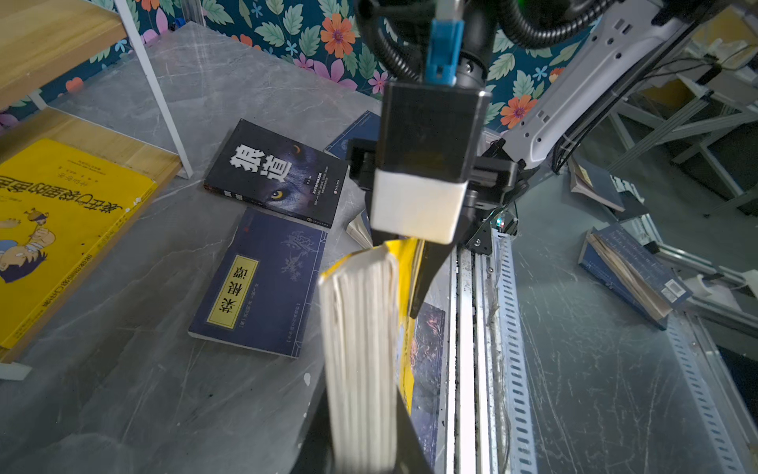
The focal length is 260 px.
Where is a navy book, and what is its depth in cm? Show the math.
Position in the image: (254, 308)
Edges: (242, 346), (274, 216)
Apparent size = sqrt((274 - 242)^2 + (346 - 216)^2) = 134 px
True size ≈ 18.1 cm
Distance = focal length * true size / apparent size = 260 * 18.1 / 134 = 35.1 cm
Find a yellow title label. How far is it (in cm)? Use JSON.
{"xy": [227, 305], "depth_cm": 33.2}
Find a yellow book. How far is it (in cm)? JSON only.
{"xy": [69, 196], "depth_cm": 31.6}
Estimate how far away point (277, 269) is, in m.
0.379
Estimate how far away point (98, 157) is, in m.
0.354
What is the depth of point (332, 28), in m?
0.645
